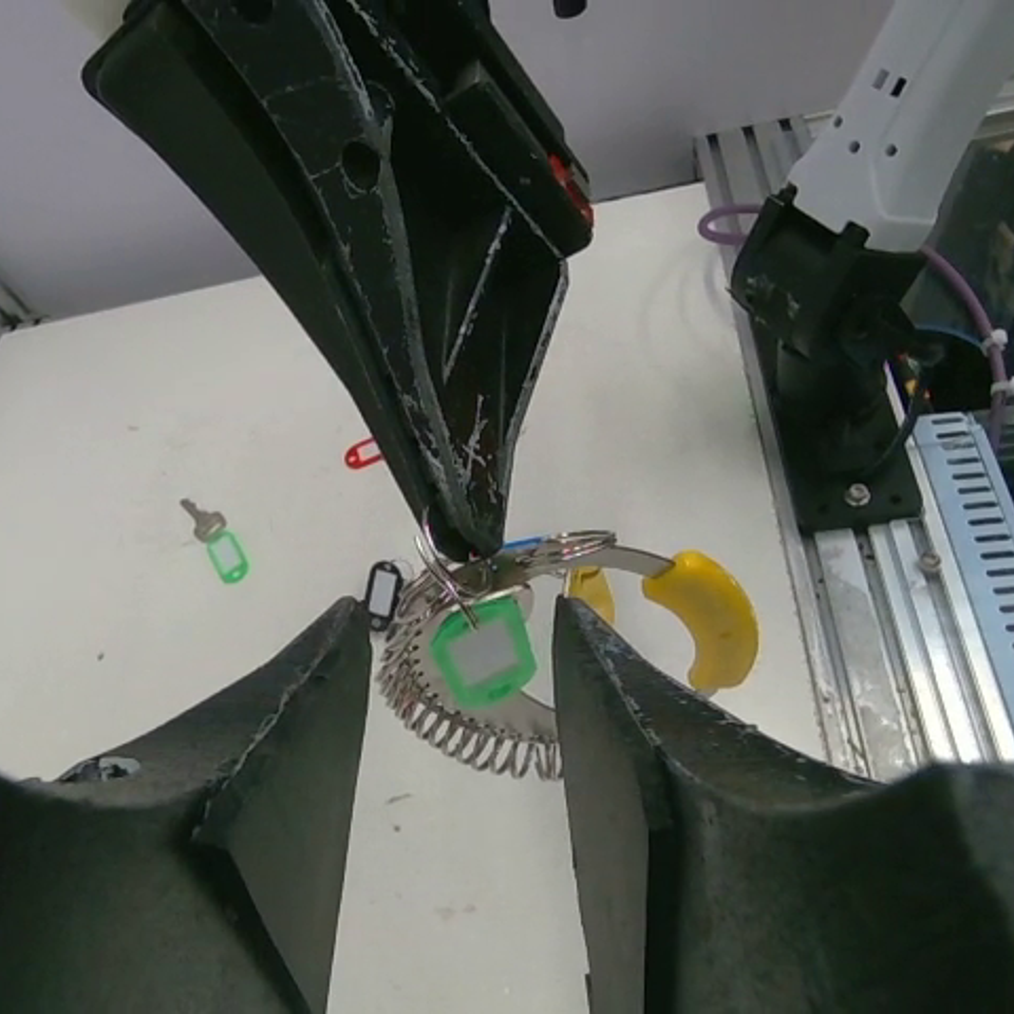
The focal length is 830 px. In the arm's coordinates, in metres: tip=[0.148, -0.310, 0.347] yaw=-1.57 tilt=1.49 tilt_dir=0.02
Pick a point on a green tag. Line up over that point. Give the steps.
Green tag: at (489, 664)
Where the gripper would land: (653, 919)
Offset right in the picture ≈ -0.007 m
Offset up in the picture ≈ 0.010 m
Picture right, in the arm's axes = (cos(yaw), sin(yaw)) = (cos(-1.57), sin(-1.57)) = (0.001, -1.000)
Picture up, in the arm's axes = (-sin(yaw), cos(yaw)) = (1.000, 0.001)
Move = offset right × picture right + offset up × picture up = -0.007 × (0.001, -1.000) + 0.010 × (1.000, 0.001) = (0.010, 0.007) m
Goal = tip + move = (0.148, -0.310) + (0.010, 0.007) = (0.158, -0.303) m
Length of the move = √(0.010² + 0.007²) = 0.012 m
Lined up already (within 0.02 m)? 0.012 < 0.02, so yes
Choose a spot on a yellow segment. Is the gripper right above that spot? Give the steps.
Yellow segment: at (696, 590)
Where the gripper would land: (653, 919)
Offset right in the picture ≈ 0.041 m
Offset up in the picture ≈ 0.026 m
Picture right, in the arm's axes = (cos(yaw), sin(yaw)) = (cos(-1.57), sin(-1.57)) = (0.001, -1.000)
Picture up, in the arm's axes = (-sin(yaw), cos(yaw)) = (1.000, 0.001)
Move = offset right × picture right + offset up × picture up = 0.041 × (0.001, -1.000) + 0.026 × (1.000, 0.001) = (0.026, -0.041) m
Goal = tip + move = (0.148, -0.310) + (0.026, -0.041) = (0.174, -0.351) m
Length of the move = √(0.026² + (-0.041)²) = 0.049 m
Lined up (within 0.02 m)? 0.049 ≥ 0.02, so no
